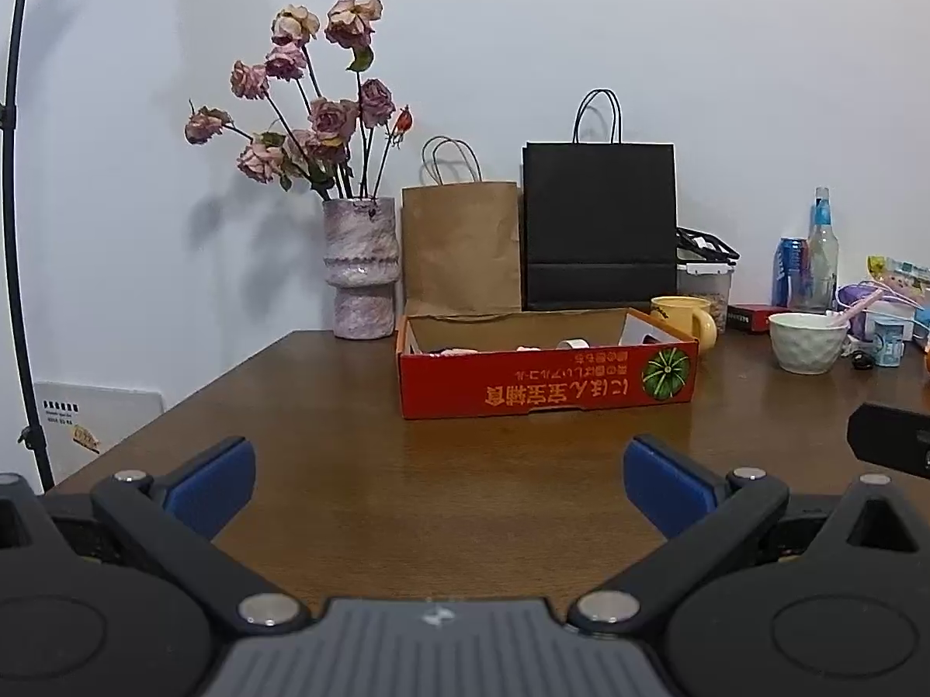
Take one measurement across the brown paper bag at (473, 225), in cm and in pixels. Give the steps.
Physical size ≈ 20.2 cm
Opposite edges: (402, 227), (518, 224)
Size in the image = √((518 - 402)² + (227 - 224)²) = 116 px
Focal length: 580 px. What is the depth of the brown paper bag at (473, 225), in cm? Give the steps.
Distance from the camera = focal length · physical size / size in the image = 580 · 20.2 / 116 = 101.0 cm
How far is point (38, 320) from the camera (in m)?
1.171
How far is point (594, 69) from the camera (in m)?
0.971
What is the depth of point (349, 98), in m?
1.021
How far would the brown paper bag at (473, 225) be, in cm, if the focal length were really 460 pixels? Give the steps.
Distance from the camera = focal length · physical size / size in the image = 460 · 20.2 / 116 = 80.1 cm
